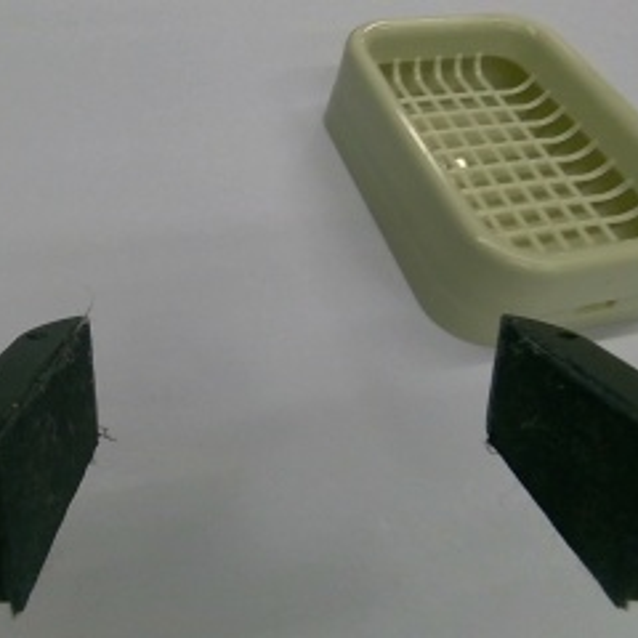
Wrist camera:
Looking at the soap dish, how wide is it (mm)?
131 mm.
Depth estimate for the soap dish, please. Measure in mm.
186 mm.
